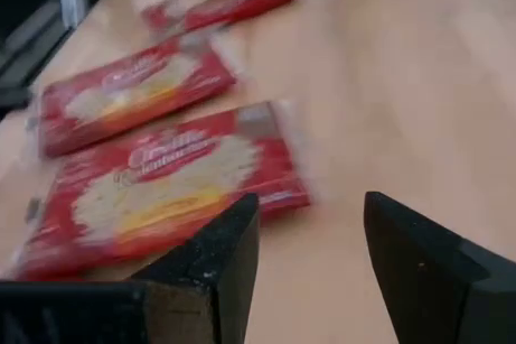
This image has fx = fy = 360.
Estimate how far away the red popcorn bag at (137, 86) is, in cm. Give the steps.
Real span: about 16.1 cm
Edge pixels: (38, 126), (219, 55)
Span in the image = sqrt((219 - 38)^2 + (126 - 55)^2) = 194 px
Distance = focal length * real span / span in the image = 360 * 16.1 / 194 = 29.9 cm
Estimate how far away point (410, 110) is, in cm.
25.0
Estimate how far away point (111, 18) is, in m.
0.46
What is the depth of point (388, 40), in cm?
31.2
